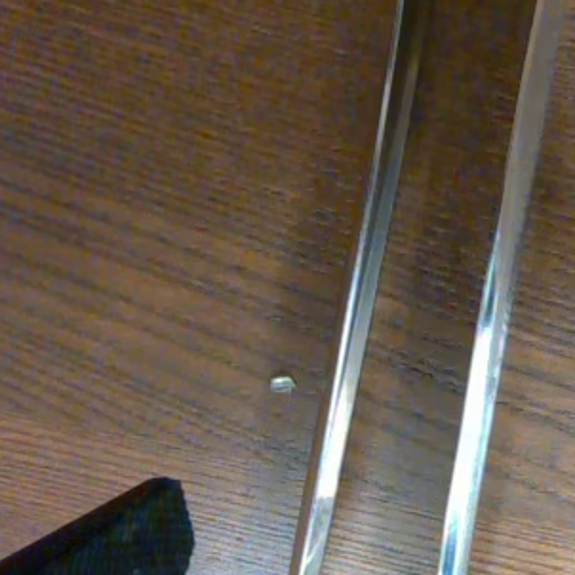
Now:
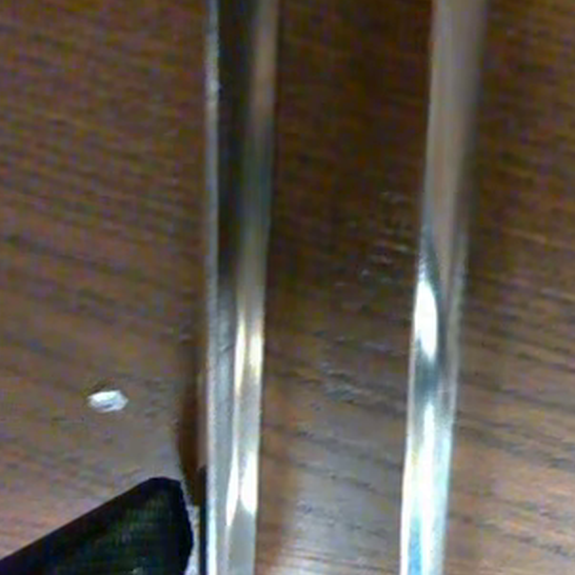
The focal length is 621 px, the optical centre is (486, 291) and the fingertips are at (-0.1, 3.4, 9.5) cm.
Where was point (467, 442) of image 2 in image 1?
[536, 424]
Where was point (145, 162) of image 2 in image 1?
[330, 220]
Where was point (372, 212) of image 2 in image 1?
[478, 255]
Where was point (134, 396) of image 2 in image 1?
[300, 382]
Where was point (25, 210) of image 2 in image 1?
[247, 249]
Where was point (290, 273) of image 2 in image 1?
[418, 295]
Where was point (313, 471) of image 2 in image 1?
[422, 444]
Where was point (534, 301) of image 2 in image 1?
out of view
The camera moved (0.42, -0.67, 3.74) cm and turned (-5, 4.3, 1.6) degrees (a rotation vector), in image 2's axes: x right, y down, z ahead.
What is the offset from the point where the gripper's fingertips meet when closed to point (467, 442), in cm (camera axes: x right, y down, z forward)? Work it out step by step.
Match in image 1: (536, 424)
Lens distortion: small
Corrected for the turn = (536, 424) rotated by (5, -4.3, -1.6) degrees = (492, 367)
Shift in y = 367 - 442 = -75 px
Pixels from centre = 367 - 291 = 76 px
Depth = (focal length * move down - pixels from centre * move ahead) / shift = (621 * (-0.67) - 76 * 3.74) / (-75) = (-416.07 - 284.24) / (-75) = -700.31 / (-75) = 9.3 cm
Right of the camera = (x - centre x) * depth / focal length = (467 - 486) * 9.3 / 621 = -0.3 cm
Down from the camera = (y - centre y) * depth / focal length = (442 - 291) * 9.3 / 621 = 2.3 cm
Offset = (right, down, depth) - fingertips = (-0.3, 2.3, 9.3) - (-0.1, 3.4, 9.5) = (-0.2, -1.1, -0.2) cm
Would the fingertips close on that exact spot? maybe
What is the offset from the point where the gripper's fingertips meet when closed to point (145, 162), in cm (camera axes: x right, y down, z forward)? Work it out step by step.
Match in image 1: (330, 220)
Lens distortion: small
Corrected for the turn = (330, 220) rotated by (5, -4.3, -1.6) degrees = (274, 167)
Shift in x = 274 - 145 = 129 px
Pixels from centre = 274 - 486 = -212 px
Depth = (focal length * move right - pixels from centre * move ahead) / shift = (621 * 0.42 - (-212) * 3.74) / 129 = (260.82 - (-792.88)) / 129 = 1053.7 / 129 = 8.2 cm
Right of the camera = (x - centre x) * depth / focal length = (145 - 486) * 8.2 / 621 = -4.5 cm
Down from the camera = (y - centre y) * depth / focal length = (162 - 291) * 8.2 / 621 = -1.7 cm
Offset = (right, down, depth) - fingertips = (-4.5, -1.7, 8.2) - (-0.1, 3.4, 9.5) = (-4.4, -5.1, -1.3) cm
Would the fingertips close on that exact spot? no
